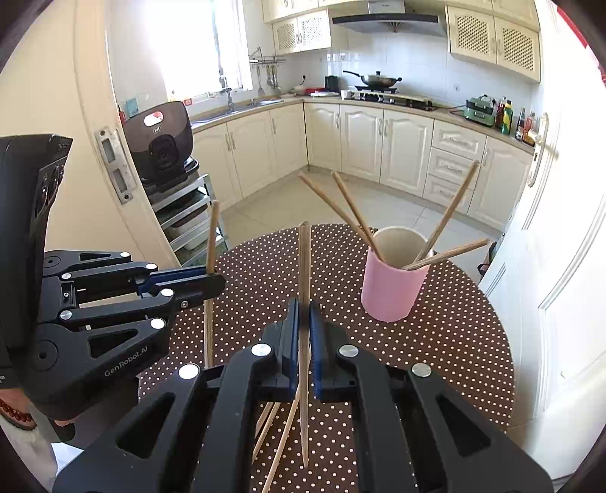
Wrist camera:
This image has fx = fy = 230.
Out of pixel (263, 250) and pixel (408, 190), the one further from the camera is pixel (408, 190).
Weighing pixel (393, 198) against pixel (269, 369) for camera distance, the nearer is pixel (269, 369).
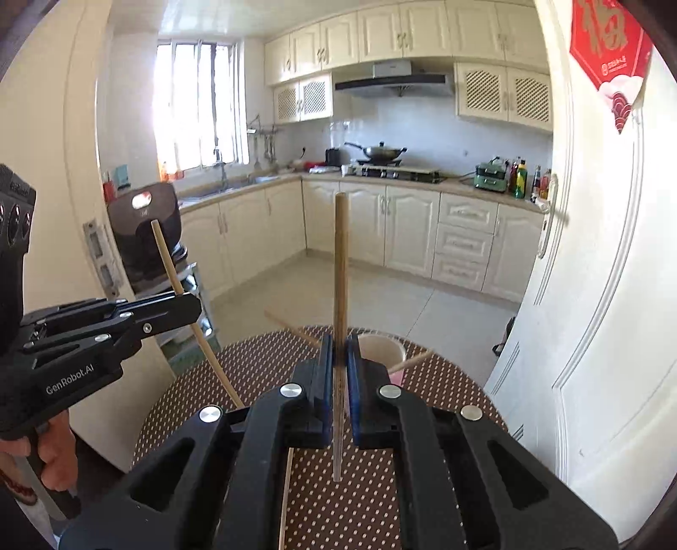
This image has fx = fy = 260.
Out of pixel (438, 352) and pixel (388, 190), the one further from the camera is pixel (388, 190).
Weighing pixel (304, 203) against pixel (522, 163) for camera distance, the nearer is pixel (522, 163).
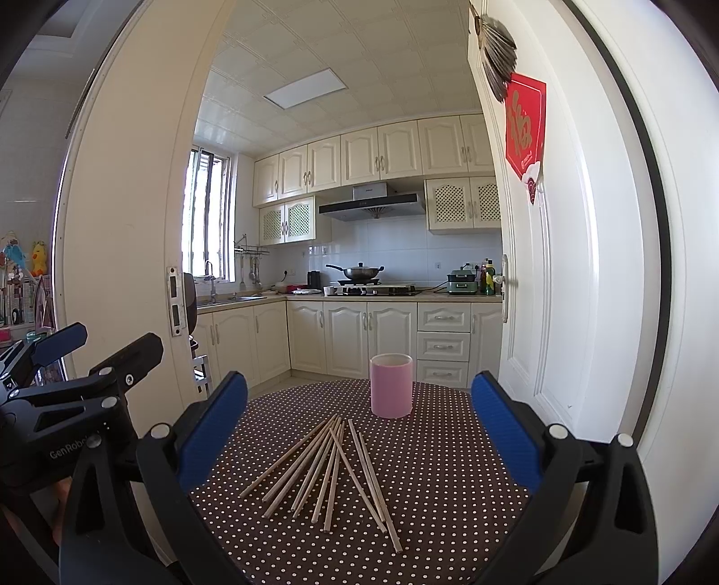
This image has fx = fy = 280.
Out of pixel (235, 90) and pixel (205, 296), the one further from the camera is pixel (205, 296).
Weighing pixel (191, 106) against pixel (468, 153) for camera distance, the nearer is pixel (191, 106).
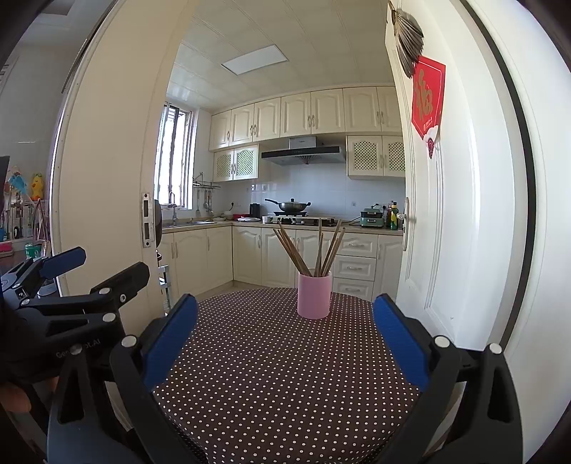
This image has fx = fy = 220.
Out of pixel (183, 102) and pixel (331, 406), the one further from the camera is pixel (183, 102).
